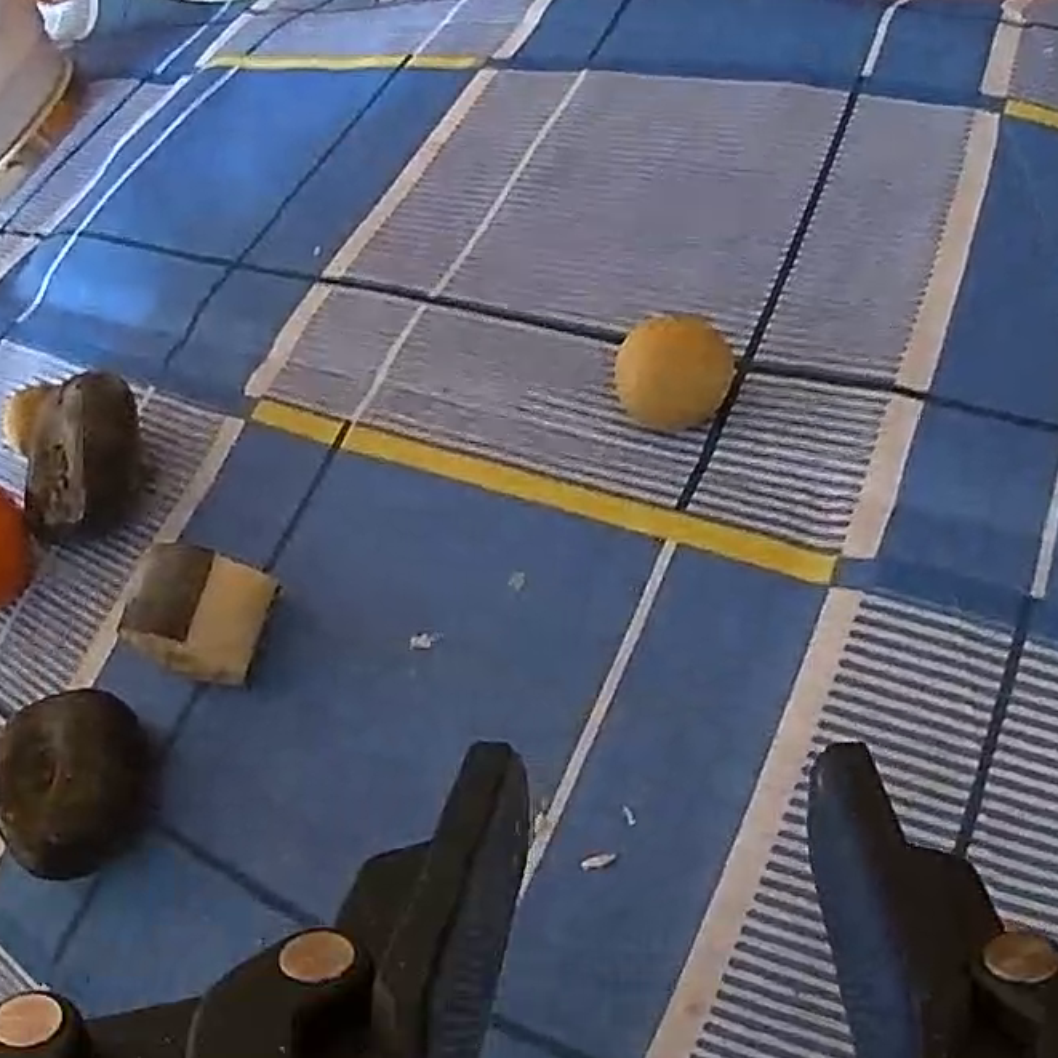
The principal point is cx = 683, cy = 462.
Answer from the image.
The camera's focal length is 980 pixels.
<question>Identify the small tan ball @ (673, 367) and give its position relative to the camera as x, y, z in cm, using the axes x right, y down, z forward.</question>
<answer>(0.1, -3.0, 21.2)</answer>
